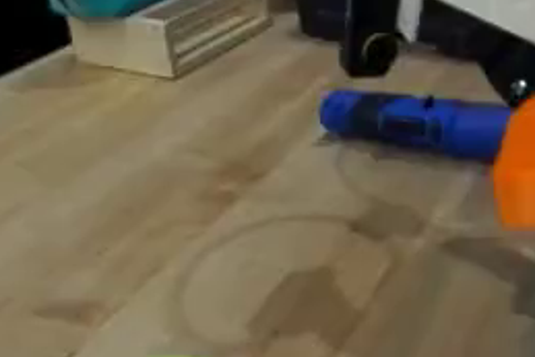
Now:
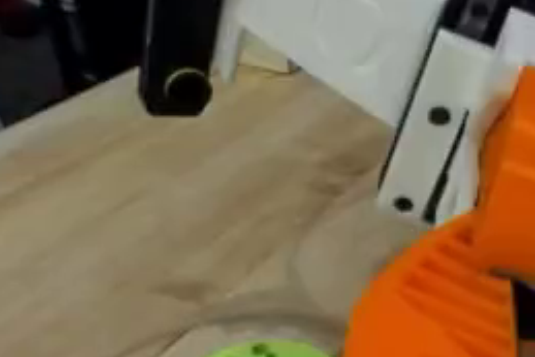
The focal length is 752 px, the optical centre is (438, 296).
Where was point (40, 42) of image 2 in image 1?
out of view
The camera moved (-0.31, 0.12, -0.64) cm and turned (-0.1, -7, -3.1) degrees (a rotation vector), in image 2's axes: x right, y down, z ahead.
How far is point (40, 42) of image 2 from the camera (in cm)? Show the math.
In image 1: out of view, so can't triangulate
Estimated depth ≈ 300.7 cm
